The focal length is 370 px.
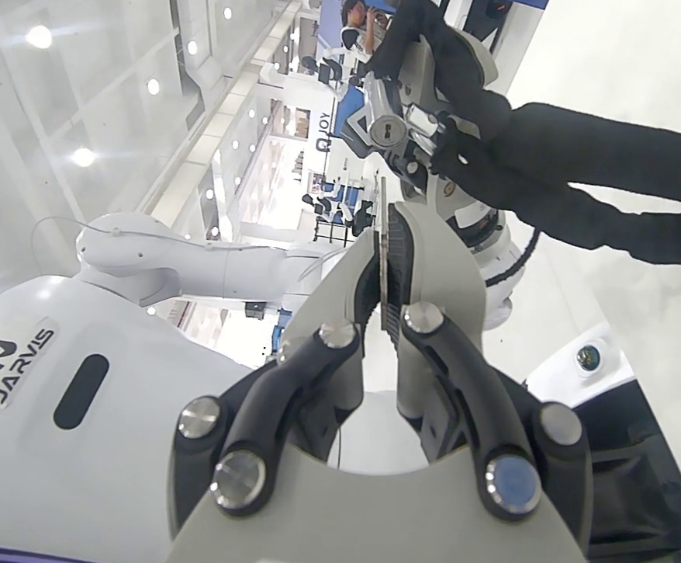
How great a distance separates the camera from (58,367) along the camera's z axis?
0.357 m

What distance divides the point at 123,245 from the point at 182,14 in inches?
213.62

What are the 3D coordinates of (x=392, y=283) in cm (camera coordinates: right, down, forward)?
(1.6, 0.0, 11.4)

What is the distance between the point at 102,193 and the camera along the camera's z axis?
165.07 inches

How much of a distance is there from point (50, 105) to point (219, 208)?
8.037 feet

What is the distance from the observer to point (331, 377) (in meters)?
0.087

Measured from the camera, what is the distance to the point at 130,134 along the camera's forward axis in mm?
4313

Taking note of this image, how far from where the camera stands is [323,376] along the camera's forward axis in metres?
0.085

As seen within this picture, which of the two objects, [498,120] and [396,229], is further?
[498,120]

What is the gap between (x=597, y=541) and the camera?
0.667 m

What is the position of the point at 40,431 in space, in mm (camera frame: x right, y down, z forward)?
(-248, 125, 328)

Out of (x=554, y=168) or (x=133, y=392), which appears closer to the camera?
(x=554, y=168)

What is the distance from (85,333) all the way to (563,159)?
438 mm

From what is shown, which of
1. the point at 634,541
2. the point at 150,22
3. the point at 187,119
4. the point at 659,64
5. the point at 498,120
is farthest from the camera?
the point at 187,119

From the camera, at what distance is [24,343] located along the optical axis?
35.2 centimetres

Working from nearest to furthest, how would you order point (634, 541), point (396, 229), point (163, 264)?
1. point (396, 229)
2. point (163, 264)
3. point (634, 541)

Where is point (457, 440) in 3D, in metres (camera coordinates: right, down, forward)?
(0.023, 0.031, 0.077)

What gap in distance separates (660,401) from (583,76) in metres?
0.369

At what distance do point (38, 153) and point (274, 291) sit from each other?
13.239ft

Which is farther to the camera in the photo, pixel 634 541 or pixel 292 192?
pixel 292 192

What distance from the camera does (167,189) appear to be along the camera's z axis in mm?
4878

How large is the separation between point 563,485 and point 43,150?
446.2cm

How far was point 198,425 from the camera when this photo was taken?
0.247ft
